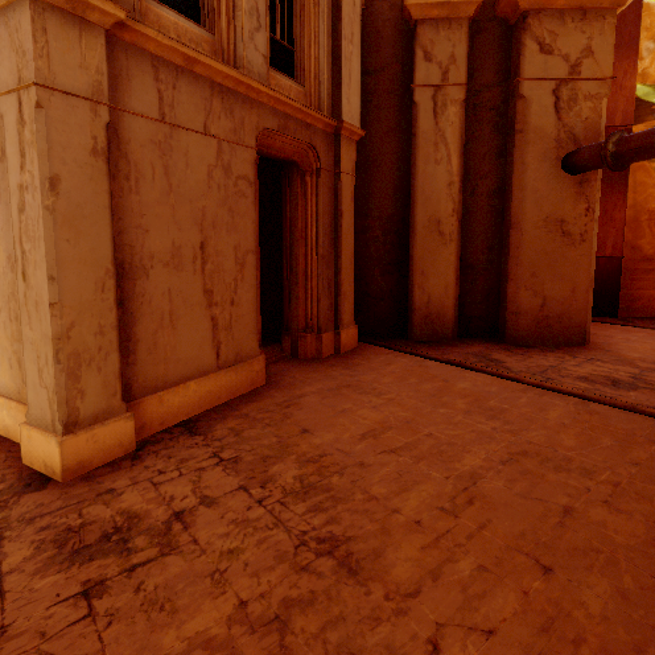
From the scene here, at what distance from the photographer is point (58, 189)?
3.93m

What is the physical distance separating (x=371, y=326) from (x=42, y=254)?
7.46 m

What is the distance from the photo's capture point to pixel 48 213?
3.91m

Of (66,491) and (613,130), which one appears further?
(613,130)

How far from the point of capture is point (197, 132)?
534 cm

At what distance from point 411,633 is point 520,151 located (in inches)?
357

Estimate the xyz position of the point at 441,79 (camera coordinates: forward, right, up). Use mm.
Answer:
(8766, 2532, 5484)

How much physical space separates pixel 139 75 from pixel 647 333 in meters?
12.3

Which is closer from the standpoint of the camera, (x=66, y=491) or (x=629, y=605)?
(x=629, y=605)

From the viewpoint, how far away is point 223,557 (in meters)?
3.30

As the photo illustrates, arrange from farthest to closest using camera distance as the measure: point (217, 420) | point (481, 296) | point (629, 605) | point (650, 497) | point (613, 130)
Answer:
point (613, 130) > point (481, 296) > point (217, 420) > point (650, 497) > point (629, 605)

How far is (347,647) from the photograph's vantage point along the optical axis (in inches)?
102

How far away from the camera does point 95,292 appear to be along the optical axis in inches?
172

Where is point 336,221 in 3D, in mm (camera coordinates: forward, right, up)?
(8412, 191, 2184)

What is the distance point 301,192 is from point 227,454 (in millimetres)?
5064

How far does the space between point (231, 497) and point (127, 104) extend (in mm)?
4198

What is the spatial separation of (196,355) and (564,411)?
509cm

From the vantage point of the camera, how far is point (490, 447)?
15.9ft

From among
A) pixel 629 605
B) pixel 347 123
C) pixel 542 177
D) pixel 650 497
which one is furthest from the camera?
pixel 542 177

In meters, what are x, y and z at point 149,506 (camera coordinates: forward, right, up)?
(3.93, -1.54, -1.54)

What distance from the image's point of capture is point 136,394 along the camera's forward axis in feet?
16.8

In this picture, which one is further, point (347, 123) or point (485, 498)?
point (347, 123)

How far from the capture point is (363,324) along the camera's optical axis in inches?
411
